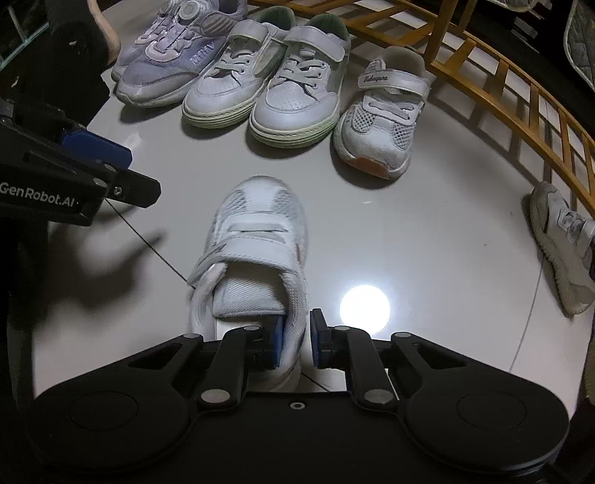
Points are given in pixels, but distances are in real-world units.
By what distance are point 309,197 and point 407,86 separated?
0.420 ft

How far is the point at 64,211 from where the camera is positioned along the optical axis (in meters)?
0.08

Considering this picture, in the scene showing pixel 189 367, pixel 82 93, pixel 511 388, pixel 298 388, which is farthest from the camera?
pixel 82 93

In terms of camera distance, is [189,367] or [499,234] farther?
[499,234]

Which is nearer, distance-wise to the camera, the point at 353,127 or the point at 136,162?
the point at 353,127

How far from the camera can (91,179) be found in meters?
0.09

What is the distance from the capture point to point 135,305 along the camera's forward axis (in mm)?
193

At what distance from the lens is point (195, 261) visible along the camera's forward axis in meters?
0.21

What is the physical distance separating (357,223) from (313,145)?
86 mm

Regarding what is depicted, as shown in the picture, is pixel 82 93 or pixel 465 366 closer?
pixel 465 366

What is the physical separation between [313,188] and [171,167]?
135 millimetres

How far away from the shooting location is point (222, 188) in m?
0.23

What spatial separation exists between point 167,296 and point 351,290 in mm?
141

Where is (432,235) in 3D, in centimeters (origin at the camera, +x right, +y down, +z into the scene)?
(11.5, -1.2, 22.0)

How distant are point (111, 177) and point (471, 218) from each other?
0.28 meters

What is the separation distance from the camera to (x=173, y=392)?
0.178 feet

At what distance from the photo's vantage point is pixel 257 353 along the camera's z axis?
9.2 centimetres

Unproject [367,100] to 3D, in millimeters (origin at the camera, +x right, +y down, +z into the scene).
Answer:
(60, -129, 211)

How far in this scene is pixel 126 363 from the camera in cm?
6.5

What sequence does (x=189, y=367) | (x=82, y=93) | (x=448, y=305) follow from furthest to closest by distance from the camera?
(x=82, y=93) > (x=448, y=305) > (x=189, y=367)

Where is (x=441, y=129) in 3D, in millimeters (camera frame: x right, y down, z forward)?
(163, -137, 264)

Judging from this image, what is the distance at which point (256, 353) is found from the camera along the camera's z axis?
0.301 ft

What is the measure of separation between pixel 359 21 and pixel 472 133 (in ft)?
0.69
